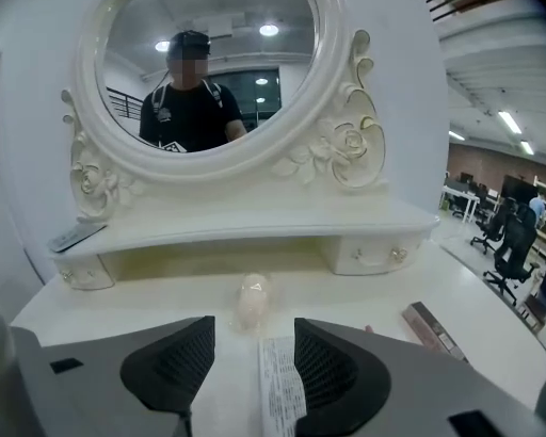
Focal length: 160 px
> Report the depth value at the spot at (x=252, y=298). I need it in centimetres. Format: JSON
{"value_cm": 15.2}
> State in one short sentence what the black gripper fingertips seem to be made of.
They seem to be made of a flexible rubber or plastic.
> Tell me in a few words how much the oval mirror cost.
Can't tell from the photo.
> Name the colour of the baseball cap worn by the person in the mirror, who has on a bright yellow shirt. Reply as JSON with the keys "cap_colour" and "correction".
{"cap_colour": "black", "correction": "The person's shirt is black, not bright yellow."}
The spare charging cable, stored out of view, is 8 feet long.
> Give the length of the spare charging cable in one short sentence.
The spare charging cable is 8 feet long.
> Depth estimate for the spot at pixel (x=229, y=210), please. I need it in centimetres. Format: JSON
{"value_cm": 28.4}
